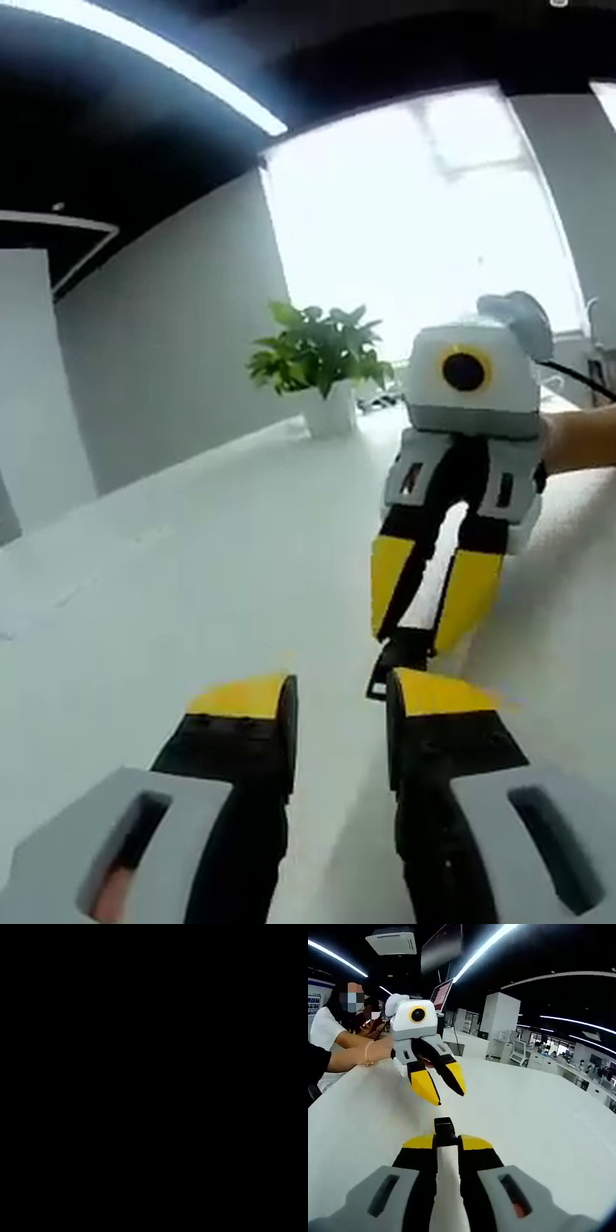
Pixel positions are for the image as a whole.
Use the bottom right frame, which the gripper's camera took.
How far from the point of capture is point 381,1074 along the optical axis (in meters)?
0.285

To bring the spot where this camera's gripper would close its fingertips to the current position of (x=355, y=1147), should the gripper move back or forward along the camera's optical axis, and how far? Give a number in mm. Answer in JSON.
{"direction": "back", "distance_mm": 25}

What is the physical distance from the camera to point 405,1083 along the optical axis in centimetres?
27.1

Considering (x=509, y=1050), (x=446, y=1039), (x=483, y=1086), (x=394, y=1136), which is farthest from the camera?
(x=509, y=1050)

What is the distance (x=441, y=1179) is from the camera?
10.4 centimetres

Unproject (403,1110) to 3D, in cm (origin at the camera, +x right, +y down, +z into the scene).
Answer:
(-8.9, 5.0, 19.1)

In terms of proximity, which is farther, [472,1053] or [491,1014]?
[491,1014]

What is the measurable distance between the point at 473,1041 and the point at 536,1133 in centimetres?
196.3

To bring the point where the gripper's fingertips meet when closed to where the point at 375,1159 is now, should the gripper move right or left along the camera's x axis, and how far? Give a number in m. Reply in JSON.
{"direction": "left", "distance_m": 0.088}

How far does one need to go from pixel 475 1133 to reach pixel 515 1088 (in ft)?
0.828

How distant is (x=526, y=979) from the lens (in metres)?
2.685

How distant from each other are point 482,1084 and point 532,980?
4034mm

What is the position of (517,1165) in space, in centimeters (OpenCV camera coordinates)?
(7.2, 10.7, 13.2)

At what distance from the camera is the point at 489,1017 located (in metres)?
4.633

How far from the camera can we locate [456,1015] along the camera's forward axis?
17.324ft

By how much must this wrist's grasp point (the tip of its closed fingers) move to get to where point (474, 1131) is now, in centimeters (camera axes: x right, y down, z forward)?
(1.8, 2.0, 5.5)

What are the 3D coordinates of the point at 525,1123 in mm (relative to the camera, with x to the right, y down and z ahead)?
(118, 82, 221)

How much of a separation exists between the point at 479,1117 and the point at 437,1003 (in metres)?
0.783

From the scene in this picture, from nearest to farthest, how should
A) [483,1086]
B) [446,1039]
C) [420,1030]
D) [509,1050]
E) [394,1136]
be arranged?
[394,1136], [420,1030], [483,1086], [446,1039], [509,1050]

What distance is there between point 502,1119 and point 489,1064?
0.390 meters

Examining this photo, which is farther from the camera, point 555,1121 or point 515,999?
point 515,999

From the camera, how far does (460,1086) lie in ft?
0.573

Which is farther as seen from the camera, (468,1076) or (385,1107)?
(468,1076)

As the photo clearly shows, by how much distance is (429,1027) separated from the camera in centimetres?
21.3

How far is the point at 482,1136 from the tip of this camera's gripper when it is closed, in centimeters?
6.1

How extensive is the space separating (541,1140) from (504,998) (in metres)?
5.201

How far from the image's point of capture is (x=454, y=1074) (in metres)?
0.183
